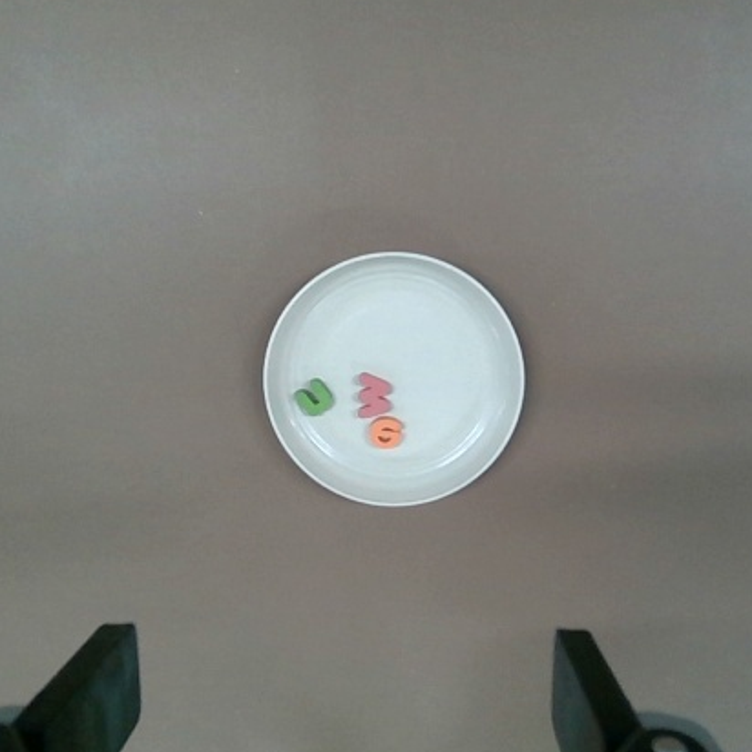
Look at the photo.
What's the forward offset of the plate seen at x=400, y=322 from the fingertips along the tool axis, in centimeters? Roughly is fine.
~39cm

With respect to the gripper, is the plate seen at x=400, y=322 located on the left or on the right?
right

